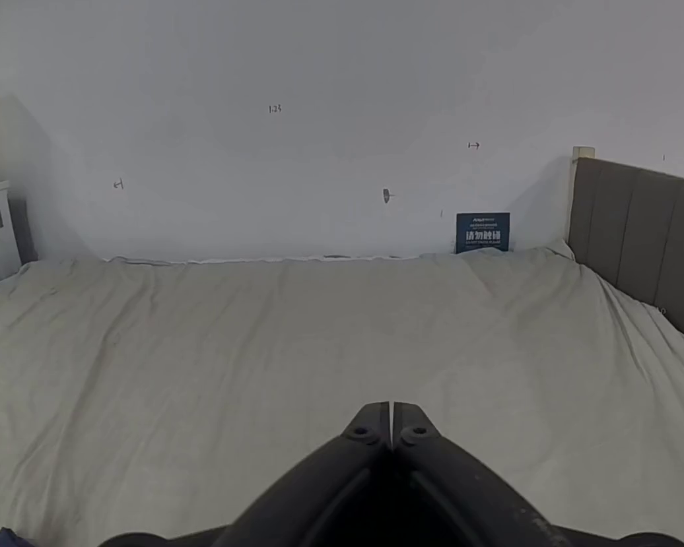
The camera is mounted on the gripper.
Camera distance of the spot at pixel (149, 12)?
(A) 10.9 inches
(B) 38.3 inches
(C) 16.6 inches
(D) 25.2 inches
B
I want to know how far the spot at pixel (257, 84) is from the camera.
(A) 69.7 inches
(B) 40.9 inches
B
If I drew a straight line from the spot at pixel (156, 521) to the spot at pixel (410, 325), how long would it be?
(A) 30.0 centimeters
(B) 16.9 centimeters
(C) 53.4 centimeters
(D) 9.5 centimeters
C
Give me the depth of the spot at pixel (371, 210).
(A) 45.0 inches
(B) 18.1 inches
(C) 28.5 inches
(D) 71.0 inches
A
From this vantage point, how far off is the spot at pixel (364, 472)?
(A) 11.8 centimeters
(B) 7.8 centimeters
B
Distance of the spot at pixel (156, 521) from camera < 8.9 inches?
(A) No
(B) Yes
A
